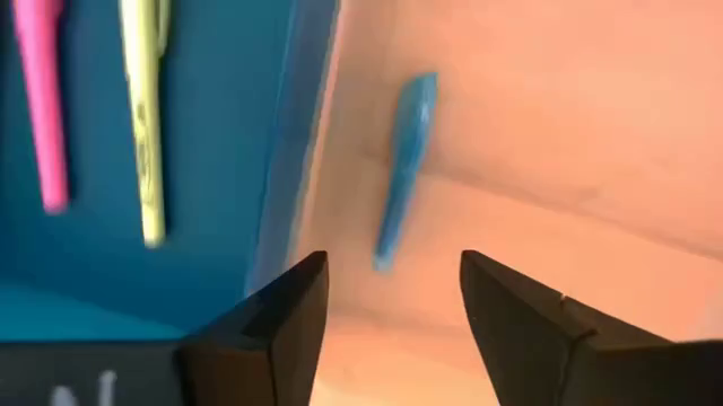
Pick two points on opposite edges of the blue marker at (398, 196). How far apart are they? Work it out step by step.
True size ≈ 8.9 cm
Edges: (384, 270), (423, 74)
Size in pixels = √((423 − 384)² + (270 − 74)²) = 200 px
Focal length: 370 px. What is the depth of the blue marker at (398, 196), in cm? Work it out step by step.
Distance from the camera = focal length × true size / size in pixels = 370 × 8.9 / 200 = 16.5 cm
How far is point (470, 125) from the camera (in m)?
0.15
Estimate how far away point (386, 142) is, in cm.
15.8
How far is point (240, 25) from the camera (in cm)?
15.0
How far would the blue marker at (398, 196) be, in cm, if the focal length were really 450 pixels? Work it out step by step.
Distance from the camera = focal length × true size / size in pixels = 450 × 8.9 / 200 = 20.0 cm
